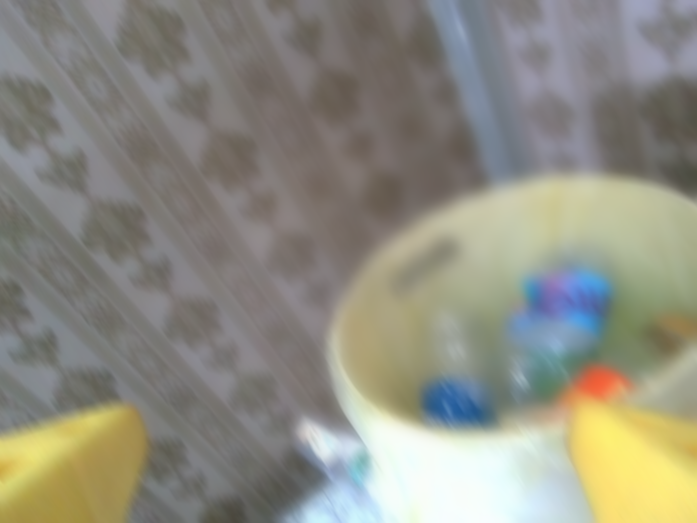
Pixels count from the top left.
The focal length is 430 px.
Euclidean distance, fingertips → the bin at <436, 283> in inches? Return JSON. {"value_in": 14.0}
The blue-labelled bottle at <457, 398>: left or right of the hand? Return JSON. {"value": "right"}
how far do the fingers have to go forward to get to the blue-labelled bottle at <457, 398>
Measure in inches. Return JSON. {"value_in": 7.8}
